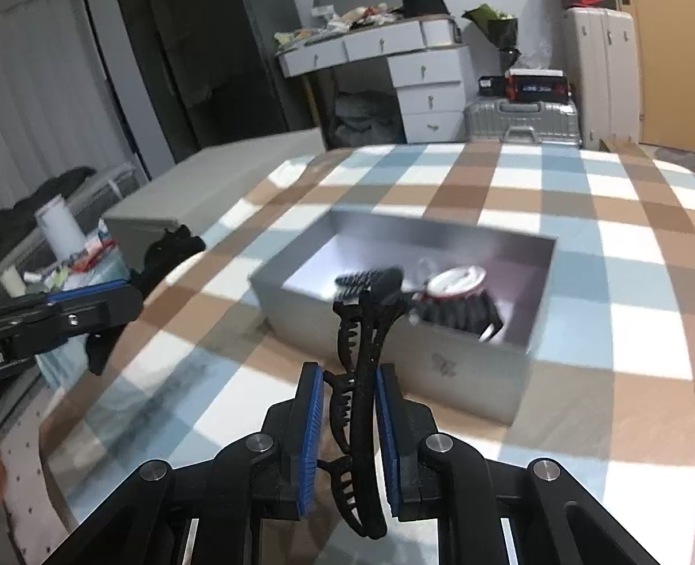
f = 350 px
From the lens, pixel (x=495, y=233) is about 211 mm away.
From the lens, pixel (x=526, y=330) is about 214 mm away.
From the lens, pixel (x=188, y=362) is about 275 mm away.
